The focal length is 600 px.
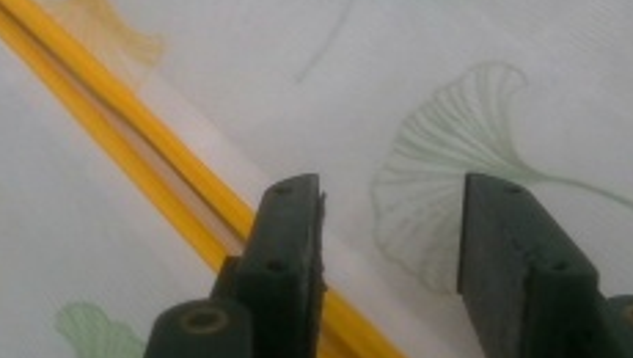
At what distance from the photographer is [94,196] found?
0.180 meters

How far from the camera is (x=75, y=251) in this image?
17.7 centimetres

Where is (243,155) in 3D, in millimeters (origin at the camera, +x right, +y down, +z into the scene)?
(-20, -7, 171)

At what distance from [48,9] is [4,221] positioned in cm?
7.1

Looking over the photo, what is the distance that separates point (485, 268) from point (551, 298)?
0.074 ft

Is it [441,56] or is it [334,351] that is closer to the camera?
[334,351]

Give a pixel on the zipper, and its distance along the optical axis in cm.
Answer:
(97, 114), 18.7 cm

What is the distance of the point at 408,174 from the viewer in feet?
0.504

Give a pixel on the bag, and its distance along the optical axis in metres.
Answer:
(612, 59), 0.152 metres

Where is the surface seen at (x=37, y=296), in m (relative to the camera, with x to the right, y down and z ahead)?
(-0.081, 0.034, 0.175)

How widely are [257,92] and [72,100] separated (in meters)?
0.060

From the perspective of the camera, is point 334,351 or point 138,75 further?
point 138,75

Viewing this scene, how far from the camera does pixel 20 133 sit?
19.3 centimetres

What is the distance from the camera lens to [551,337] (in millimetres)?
72

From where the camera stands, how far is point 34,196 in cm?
18.5

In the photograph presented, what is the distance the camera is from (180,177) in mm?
173

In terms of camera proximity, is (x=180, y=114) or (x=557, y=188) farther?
(x=180, y=114)

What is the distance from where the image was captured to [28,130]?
192 millimetres

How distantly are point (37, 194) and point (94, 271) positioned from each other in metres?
0.033
